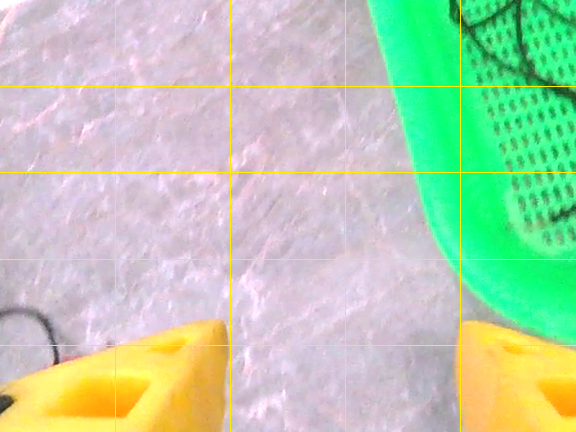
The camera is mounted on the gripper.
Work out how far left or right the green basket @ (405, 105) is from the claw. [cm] right: 2.7 cm
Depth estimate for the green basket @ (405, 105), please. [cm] 21.9 cm
